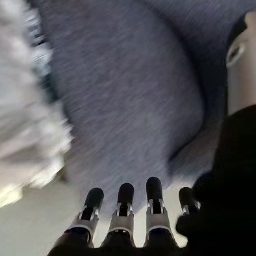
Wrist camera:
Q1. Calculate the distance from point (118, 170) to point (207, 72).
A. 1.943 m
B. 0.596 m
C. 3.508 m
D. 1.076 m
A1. B. 0.596 m

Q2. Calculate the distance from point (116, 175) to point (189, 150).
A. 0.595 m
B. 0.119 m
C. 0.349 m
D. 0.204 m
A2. D. 0.204 m

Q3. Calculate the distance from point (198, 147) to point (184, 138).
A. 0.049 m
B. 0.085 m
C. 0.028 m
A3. B. 0.085 m

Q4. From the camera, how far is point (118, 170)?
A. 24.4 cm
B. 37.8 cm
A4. B. 37.8 cm

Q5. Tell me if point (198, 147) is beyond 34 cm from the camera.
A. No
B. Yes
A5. B. Yes

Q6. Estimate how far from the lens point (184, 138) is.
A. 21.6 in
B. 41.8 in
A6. A. 21.6 in

